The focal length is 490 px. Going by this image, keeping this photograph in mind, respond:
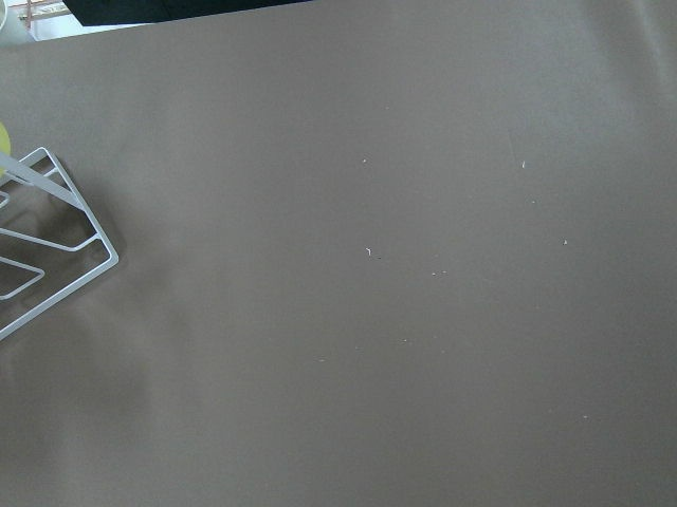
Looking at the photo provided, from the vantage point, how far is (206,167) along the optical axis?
0.461 metres

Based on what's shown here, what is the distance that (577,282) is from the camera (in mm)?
433

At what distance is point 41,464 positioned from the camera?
41.1 centimetres

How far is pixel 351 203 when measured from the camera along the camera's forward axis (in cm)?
45.1

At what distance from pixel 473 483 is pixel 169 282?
0.310 meters

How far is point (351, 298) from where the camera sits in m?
0.434

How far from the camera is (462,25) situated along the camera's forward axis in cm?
48.6

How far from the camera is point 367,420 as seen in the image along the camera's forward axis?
0.414m

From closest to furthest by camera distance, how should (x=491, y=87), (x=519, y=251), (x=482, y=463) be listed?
(x=482, y=463) < (x=519, y=251) < (x=491, y=87)

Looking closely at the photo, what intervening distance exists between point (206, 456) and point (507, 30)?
484mm

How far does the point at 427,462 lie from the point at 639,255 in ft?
0.855

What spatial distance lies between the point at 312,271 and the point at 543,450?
24.4 cm

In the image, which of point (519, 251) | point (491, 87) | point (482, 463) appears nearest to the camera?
point (482, 463)

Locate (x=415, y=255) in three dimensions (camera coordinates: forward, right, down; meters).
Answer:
(0.441, 0.068, -0.001)

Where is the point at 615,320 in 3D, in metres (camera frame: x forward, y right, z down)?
(0.426, 0.239, 0.056)

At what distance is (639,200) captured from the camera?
447 millimetres

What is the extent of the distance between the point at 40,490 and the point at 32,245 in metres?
0.211

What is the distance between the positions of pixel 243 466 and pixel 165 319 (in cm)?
14.2

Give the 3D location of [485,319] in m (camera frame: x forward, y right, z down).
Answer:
(0.428, 0.127, 0.055)

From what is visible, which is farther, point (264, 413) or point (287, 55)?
point (287, 55)

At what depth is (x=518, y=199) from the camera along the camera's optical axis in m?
0.449

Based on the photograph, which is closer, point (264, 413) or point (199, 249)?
point (264, 413)
